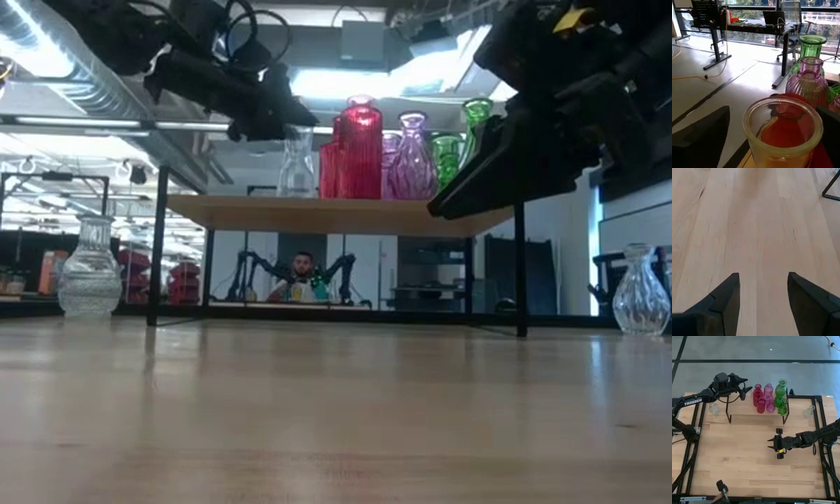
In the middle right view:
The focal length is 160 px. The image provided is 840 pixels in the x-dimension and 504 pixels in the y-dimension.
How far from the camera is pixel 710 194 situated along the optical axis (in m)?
0.282

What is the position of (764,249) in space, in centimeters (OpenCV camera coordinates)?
(1.2, -0.3, 24.8)

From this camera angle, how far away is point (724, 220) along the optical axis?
25.8cm

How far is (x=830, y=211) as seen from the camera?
0.353 meters

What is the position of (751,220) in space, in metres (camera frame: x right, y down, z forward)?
(-0.008, -0.052, 0.274)

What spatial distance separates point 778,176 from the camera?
1.231 ft

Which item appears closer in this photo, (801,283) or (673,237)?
(801,283)

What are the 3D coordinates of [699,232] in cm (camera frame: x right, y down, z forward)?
(-8.1, -2.9, 23.2)

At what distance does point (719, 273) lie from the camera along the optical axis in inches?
8.14

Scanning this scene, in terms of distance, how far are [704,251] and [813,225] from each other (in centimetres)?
20.7

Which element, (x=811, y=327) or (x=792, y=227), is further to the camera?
(x=792, y=227)

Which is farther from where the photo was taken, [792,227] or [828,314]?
[792,227]

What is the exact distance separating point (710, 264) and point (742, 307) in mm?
67

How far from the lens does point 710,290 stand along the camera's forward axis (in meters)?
0.191

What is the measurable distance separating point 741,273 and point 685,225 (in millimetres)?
107

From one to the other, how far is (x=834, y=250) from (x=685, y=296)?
248mm

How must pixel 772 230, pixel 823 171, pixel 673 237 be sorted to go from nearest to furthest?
pixel 673 237 → pixel 772 230 → pixel 823 171

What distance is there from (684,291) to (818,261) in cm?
20.1

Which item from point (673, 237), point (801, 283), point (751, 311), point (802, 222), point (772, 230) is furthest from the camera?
point (802, 222)

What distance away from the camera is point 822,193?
38.4 centimetres

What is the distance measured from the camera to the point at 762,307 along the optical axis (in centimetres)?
19.9

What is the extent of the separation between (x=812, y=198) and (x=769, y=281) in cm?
23.3

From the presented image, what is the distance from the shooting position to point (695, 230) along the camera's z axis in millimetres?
231
